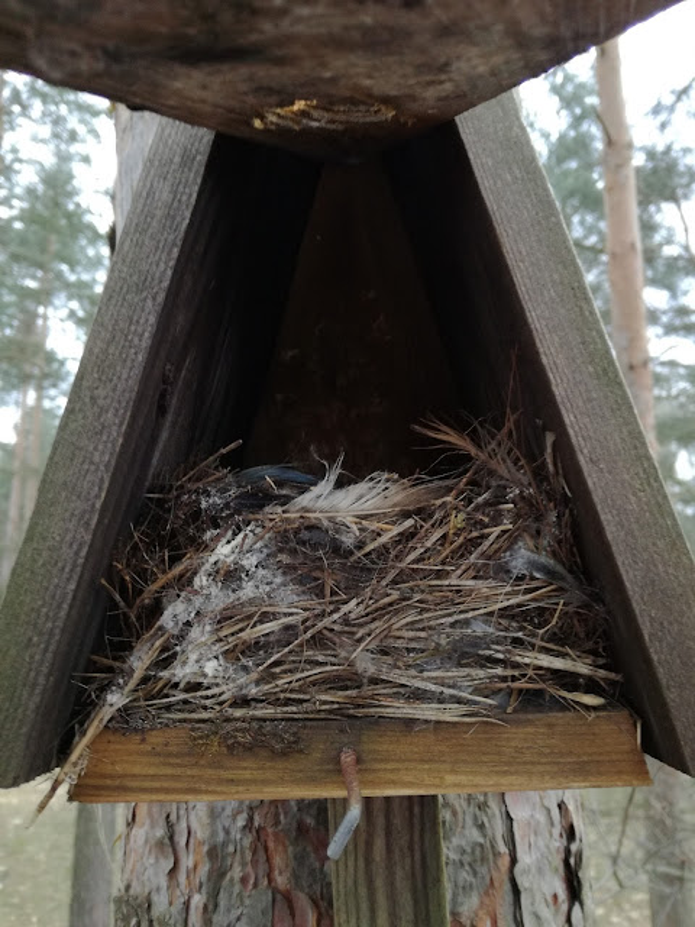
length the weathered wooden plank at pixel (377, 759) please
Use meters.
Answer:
0.14 meters
